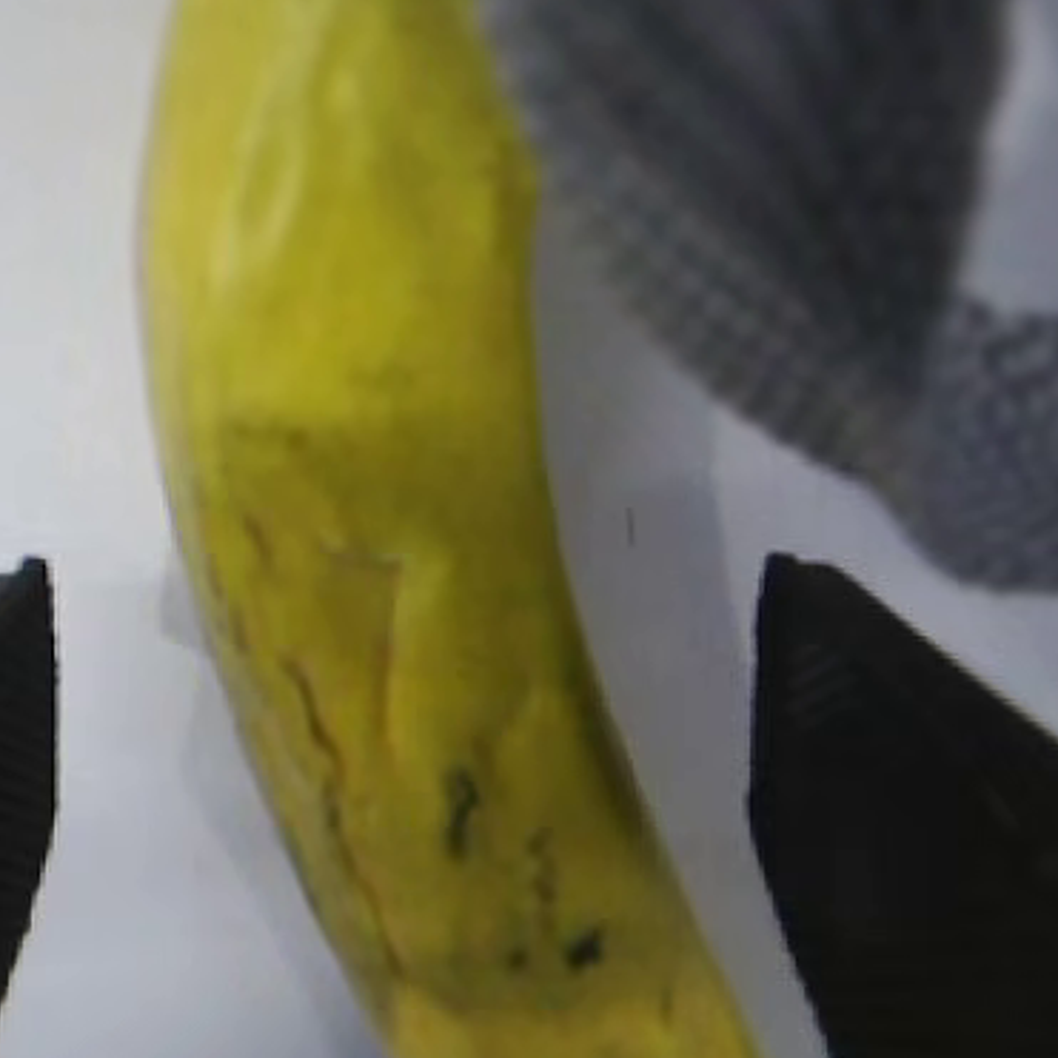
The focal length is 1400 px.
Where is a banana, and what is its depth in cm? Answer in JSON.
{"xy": [352, 500], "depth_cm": 11.5}
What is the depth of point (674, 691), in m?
0.17
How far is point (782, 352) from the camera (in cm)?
15.5
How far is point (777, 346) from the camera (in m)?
0.15
